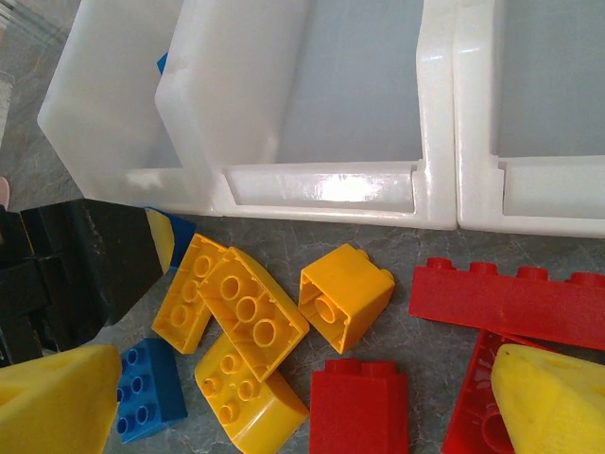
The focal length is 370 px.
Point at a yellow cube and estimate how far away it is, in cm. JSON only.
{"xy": [345, 292], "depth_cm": 15.7}
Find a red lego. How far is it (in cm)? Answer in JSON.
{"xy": [357, 397], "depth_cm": 13.9}
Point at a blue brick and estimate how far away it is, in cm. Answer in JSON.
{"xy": [149, 392], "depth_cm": 20.2}
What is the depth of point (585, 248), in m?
0.14
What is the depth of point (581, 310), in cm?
11.5
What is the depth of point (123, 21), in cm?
25.6
